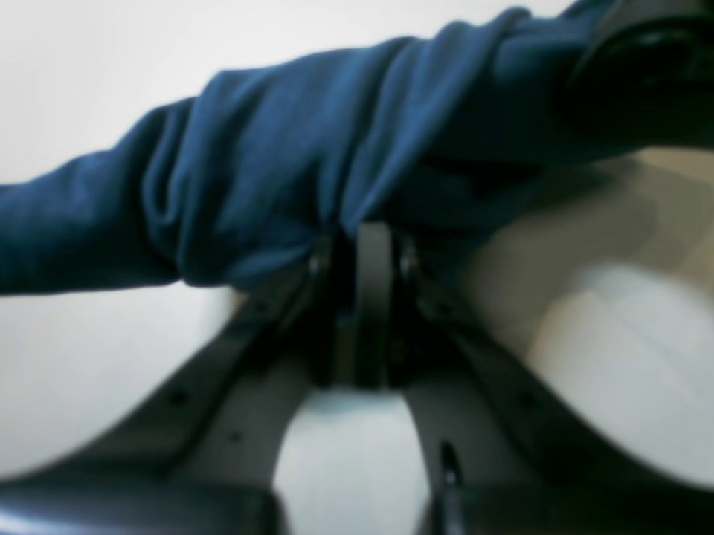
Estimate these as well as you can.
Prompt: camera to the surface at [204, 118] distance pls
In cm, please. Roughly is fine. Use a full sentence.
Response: The camera sees the surface at [204, 118] at a depth of 12 cm.

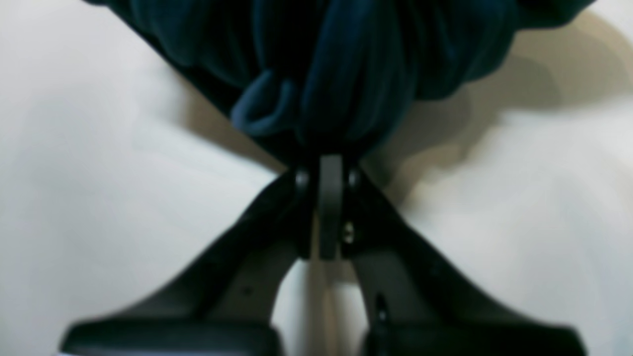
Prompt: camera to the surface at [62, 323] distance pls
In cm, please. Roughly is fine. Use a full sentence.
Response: The camera sees the surface at [62, 323] at a depth of 12 cm.

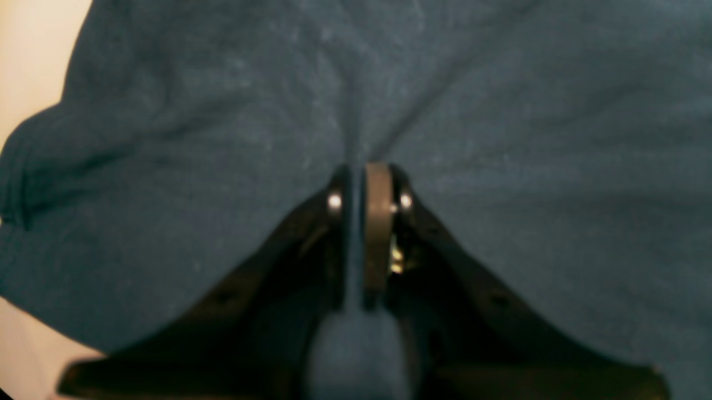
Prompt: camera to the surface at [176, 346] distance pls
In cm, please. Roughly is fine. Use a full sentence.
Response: The camera sees the surface at [176, 346] at a depth of 5 cm.

